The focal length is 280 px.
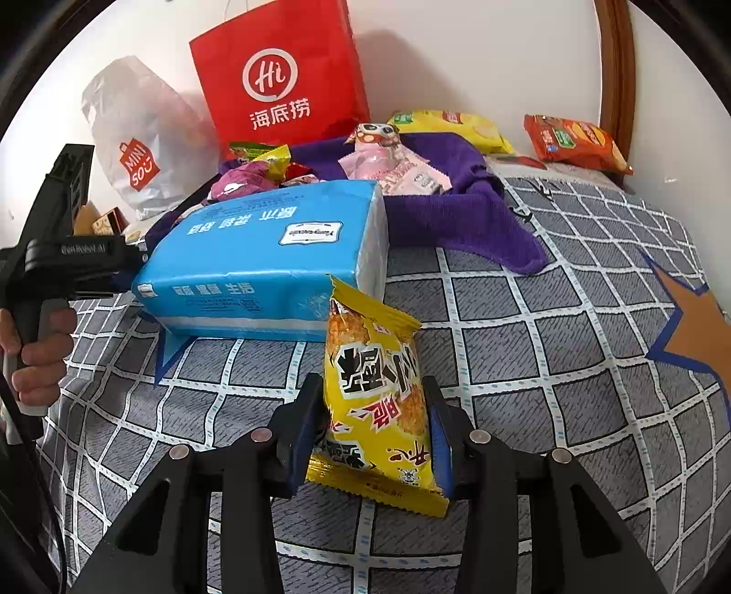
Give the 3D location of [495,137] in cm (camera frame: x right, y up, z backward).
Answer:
(17.2, 24.1, -30.9)

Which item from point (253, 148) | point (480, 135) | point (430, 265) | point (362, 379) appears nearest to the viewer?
point (362, 379)

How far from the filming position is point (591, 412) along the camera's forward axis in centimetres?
9.8

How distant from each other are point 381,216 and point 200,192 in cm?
29.7

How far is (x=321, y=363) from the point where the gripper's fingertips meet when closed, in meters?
0.031

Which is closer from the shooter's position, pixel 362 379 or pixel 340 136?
pixel 362 379

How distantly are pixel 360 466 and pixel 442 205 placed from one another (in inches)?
6.05

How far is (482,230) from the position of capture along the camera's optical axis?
171 millimetres

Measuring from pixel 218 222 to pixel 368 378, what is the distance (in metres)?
0.129

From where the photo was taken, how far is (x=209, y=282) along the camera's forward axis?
119 mm

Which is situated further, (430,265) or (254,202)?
(430,265)

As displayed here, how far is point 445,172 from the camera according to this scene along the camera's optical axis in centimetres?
26.3

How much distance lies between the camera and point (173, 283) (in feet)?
0.408

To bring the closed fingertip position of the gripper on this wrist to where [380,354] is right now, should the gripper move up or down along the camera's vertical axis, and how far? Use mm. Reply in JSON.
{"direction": "up", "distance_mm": 22}

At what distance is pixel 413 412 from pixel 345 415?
0.077 feet

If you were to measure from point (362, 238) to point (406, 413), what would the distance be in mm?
72

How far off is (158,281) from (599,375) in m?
0.245

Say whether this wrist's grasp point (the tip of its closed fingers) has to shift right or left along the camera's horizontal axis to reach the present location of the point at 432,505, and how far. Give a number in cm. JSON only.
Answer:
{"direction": "right", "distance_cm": 2.1}

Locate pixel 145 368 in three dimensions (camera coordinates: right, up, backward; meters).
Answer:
(-0.165, -0.041, -0.154)

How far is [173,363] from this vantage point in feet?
0.507

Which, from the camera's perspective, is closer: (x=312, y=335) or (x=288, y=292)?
(x=288, y=292)

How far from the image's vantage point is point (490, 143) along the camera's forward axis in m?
0.307

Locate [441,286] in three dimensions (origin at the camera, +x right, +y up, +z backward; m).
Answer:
(0.042, 0.015, -0.167)

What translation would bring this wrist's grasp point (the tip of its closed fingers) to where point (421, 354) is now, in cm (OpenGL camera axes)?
(2.4, 1.5, -0.8)

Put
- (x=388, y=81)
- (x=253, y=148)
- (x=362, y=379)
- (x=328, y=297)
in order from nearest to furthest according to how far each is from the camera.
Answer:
1. (x=362, y=379)
2. (x=328, y=297)
3. (x=253, y=148)
4. (x=388, y=81)

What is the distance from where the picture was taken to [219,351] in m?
0.156

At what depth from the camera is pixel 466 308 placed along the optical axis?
0.153m
